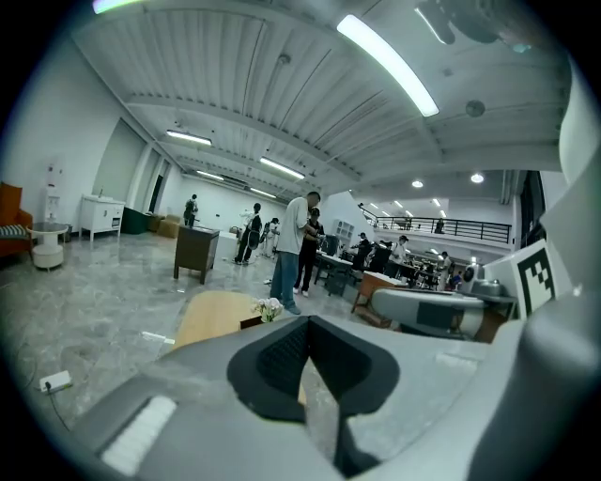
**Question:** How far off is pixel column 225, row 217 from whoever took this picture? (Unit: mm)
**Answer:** ~4625 millimetres.

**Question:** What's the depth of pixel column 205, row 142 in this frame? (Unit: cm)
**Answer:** ~226.7 centimetres.

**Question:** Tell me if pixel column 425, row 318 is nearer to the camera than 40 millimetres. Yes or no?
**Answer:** No.

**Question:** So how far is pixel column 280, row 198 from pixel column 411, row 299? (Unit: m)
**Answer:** ~5.377 metres.

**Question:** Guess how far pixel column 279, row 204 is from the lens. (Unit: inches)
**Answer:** ~201.7 inches.

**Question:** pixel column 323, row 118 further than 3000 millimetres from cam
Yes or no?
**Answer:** No.

